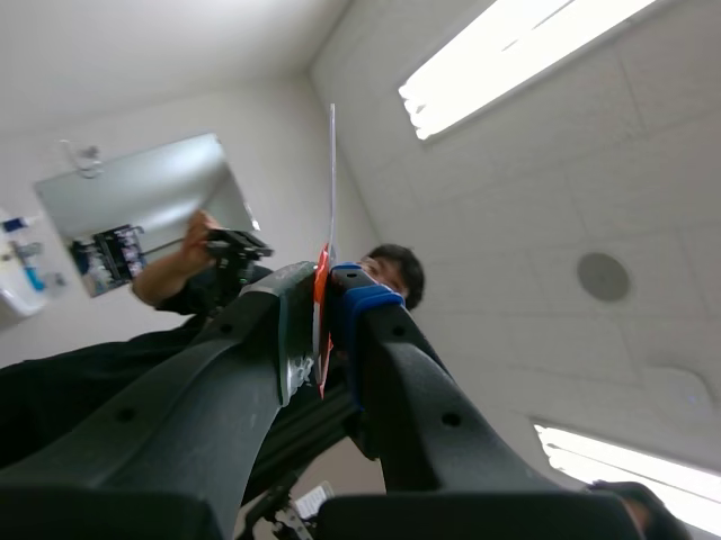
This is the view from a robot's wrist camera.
the spot at (x=73, y=326) vs the spot at (x=290, y=153) closest	The spot at (x=73, y=326).
the spot at (x=349, y=212) depth (from camera)	8.5 feet.
far object the spot at (x=260, y=25) vs the spot at (x=703, y=397)	The spot at (x=260, y=25).
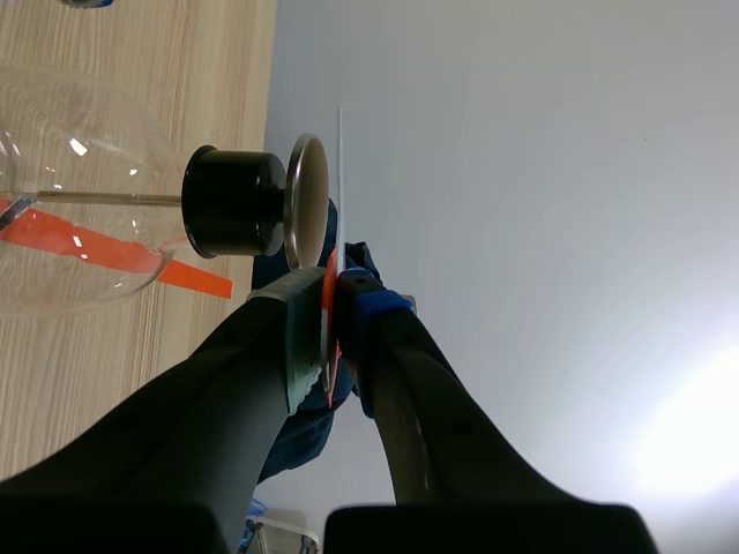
the metal cap near (x=308, y=202) vs the spot at (x=341, y=149) closest	The metal cap near (x=308, y=202).
the spot at (x=355, y=140) depth (from camera)	3.2 feet.
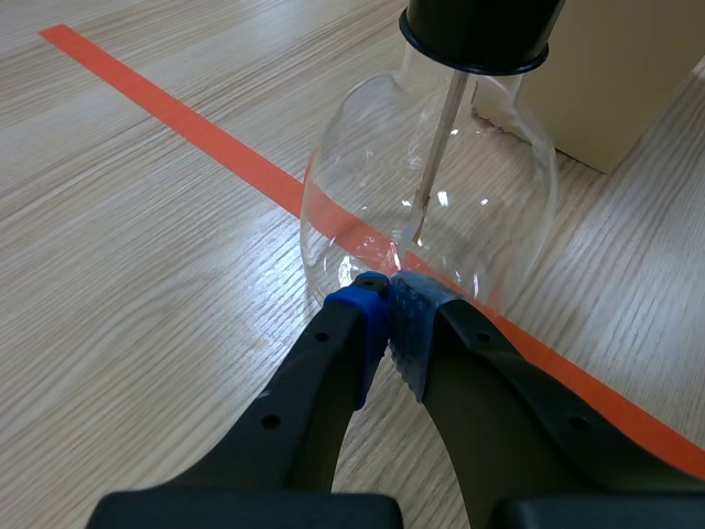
the beige box near (x=602, y=77) vs the spot at (x=466, y=442) closest	The spot at (x=466, y=442).
the spot at (x=317, y=23) depth (from camera)	1.1 feet.
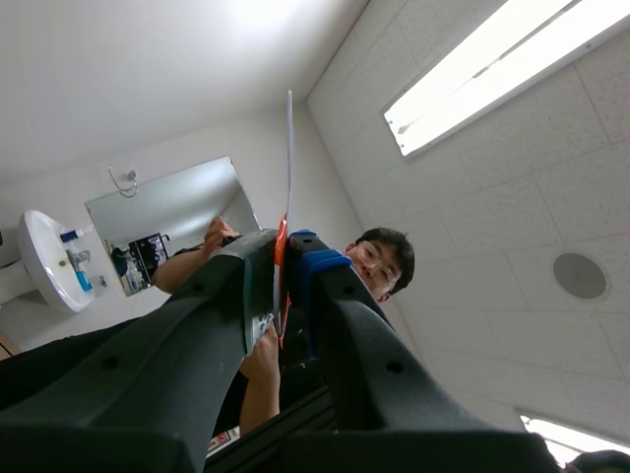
the spot at (x=610, y=226) vs the spot at (x=194, y=79) closest	The spot at (x=610, y=226).
the spot at (x=550, y=429) depth (from camera)	6.0 feet.
